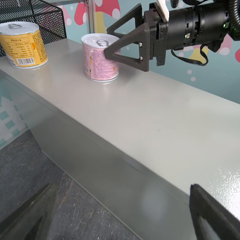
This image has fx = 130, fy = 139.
In the end effector's own frame, reaching the pink can @ (101, 59) takes a move of 0.03 meters left, 0.06 meters up and 0.20 meters forward.
